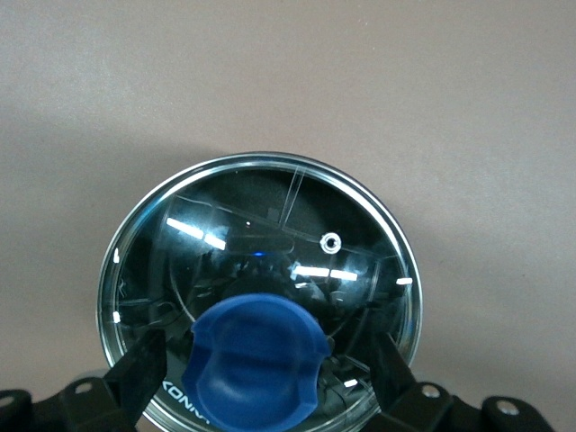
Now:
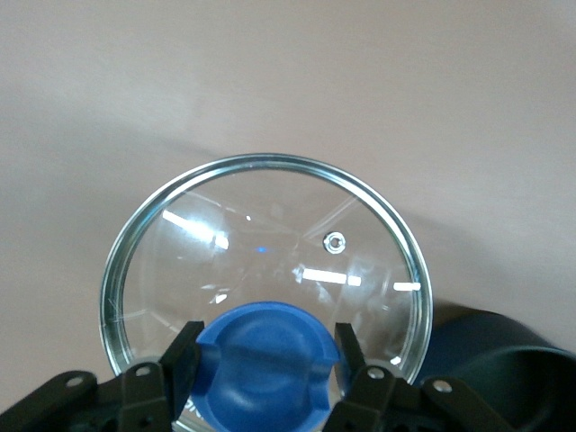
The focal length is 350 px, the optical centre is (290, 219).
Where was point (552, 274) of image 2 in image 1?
[354, 105]
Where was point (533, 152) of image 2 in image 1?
out of view
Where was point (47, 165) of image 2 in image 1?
out of view
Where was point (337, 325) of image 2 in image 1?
on the gripper
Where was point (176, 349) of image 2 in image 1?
on the gripper
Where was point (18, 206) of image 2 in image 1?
out of view
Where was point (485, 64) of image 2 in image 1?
out of view
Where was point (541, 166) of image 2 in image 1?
out of view
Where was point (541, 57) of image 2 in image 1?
out of view
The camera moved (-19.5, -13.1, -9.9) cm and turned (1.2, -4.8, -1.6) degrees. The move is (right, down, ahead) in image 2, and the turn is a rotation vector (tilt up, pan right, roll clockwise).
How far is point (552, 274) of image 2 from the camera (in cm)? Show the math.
Match in image 1: (354, 105)
Lens distortion: small
Without the rotation = (354, 105) rotated by (-1.2, 4.8, 1.6) degrees = (387, 113)
Shift in x = 387 - 552 = -165 px
Pixels from centre = 387 - 290 = 97 px
Depth = (focal length * move right - pixels from centre * move ahead) / shift = (350 * (-19.5) - 97 * (-9.9)) / (-165) = (-6825 - (-960.3)) / (-165) = -5864.7 / (-165) = 35.5 cm
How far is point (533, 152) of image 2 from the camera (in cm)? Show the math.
Match in image 1: out of view, so can't triangulate
Estimated depth ~ 33.8 cm
